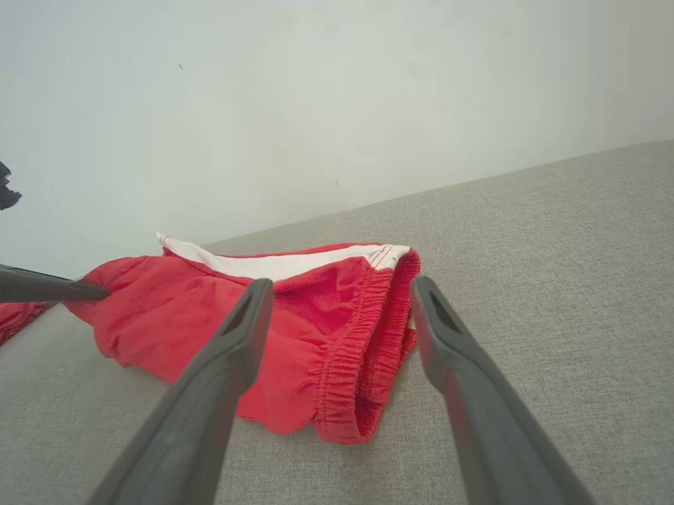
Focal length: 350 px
### Okay, how far behind the surface at <454, 223> does the surface at <279, 106> sit? Use cm. Round it.
25

### In the actual world, the surface at <449, 140> is how far from the surface at <454, 223>? Use cm. Round it.
29

### How far away does the surface at <57, 154> sit from the point where this was shot? Use cm. Round it.
68

### I need to know which is nearer the camera, the surface at <672, 200> or the surface at <449, 140>.
surface at <672, 200>

